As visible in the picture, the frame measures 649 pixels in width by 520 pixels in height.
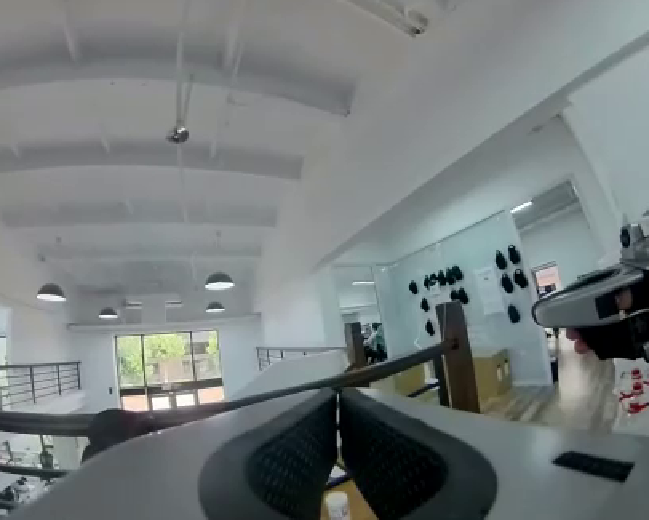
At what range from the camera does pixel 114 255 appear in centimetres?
423.8

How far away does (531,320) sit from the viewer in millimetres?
2424

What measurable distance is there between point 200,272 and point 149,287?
1.493 m

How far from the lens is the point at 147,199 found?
3.524m

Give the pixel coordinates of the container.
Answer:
(338, 508)

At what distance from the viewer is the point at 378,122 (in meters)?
2.097

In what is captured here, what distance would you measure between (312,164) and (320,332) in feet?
8.403

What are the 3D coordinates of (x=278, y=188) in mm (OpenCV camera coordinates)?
(-791, -1251, 4096)

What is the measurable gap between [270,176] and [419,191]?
2417 millimetres

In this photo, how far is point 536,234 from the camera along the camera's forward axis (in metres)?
5.065

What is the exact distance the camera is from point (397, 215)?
218.1 centimetres

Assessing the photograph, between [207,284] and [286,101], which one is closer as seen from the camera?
[286,101]

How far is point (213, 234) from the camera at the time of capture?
4.858m

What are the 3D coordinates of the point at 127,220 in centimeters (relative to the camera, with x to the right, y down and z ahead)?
(-340.9, -71.9, 353.9)

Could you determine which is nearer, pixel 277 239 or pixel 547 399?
pixel 547 399

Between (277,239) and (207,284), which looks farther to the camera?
(277,239)

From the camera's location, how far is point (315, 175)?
3238 millimetres

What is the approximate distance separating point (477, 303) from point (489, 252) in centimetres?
76.8
